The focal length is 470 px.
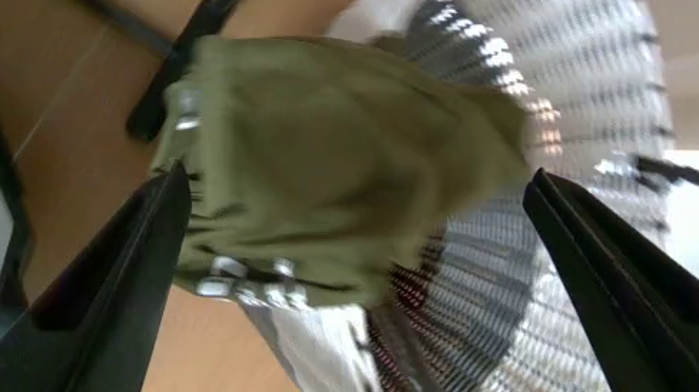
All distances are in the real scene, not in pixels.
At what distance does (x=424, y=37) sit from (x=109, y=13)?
0.368 m

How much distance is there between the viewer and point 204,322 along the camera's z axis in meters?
0.655

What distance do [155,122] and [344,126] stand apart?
1.457 ft

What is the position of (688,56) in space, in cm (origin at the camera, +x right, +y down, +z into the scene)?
(48.3, -19.9, 68.1)

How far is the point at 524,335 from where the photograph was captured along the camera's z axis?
51.2cm

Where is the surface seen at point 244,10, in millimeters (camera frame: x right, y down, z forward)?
(-135, -237, 588)

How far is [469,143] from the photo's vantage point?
20.7 cm

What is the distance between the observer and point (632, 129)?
357mm

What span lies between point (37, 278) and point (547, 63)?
0.606 meters

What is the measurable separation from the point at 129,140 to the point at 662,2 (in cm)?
72.6

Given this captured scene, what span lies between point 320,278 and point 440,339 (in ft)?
1.401

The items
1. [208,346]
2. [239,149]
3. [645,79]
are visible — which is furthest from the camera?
[208,346]

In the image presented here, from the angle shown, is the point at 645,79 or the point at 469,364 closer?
the point at 645,79

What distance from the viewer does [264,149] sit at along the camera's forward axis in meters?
0.189

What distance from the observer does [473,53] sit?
1.443ft

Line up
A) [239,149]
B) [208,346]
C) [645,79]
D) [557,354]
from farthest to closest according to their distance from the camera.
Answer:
[208,346] > [557,354] > [645,79] > [239,149]

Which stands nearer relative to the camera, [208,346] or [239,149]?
[239,149]

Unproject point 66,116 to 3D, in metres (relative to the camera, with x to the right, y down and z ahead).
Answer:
(-0.333, -0.094, 0.527)

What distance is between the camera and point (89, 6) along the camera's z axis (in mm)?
521

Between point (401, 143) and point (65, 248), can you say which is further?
point (65, 248)

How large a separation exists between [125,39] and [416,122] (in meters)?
0.482

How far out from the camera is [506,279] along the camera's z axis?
557mm

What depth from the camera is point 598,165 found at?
1.305 feet
